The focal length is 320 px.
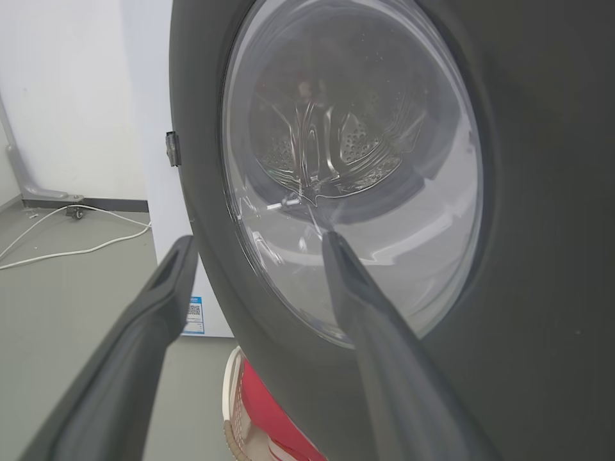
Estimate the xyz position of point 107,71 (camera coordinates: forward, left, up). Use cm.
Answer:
(85.4, 59.7, 47.7)

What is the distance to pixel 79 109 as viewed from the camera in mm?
901

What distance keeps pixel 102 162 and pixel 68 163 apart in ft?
0.404

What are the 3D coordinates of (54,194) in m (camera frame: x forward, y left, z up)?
(1.023, 0.913, 0.130)

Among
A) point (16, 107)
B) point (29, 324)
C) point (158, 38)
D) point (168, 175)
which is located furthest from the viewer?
point (16, 107)

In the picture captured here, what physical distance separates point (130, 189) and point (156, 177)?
740 mm

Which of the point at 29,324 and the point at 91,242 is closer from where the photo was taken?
the point at 29,324

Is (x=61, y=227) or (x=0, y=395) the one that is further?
(x=61, y=227)

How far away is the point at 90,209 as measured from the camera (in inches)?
42.59

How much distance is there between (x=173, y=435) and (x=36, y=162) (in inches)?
40.85

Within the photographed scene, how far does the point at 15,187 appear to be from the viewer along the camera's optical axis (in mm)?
971

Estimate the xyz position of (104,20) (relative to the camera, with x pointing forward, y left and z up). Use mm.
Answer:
(783, 563, 587)

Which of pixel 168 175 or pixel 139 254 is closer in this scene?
pixel 168 175

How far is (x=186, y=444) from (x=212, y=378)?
0.397 ft

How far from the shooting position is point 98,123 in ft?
3.055

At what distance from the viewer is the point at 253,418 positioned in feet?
1.563

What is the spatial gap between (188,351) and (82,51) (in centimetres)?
89.4

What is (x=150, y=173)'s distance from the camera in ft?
1.491

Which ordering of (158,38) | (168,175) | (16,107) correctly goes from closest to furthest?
(158,38) → (168,175) → (16,107)

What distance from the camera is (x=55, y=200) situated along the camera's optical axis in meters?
1.023

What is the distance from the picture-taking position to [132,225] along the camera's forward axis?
41.07 inches

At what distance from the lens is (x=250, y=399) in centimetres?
47.2

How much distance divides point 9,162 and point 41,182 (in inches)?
4.42
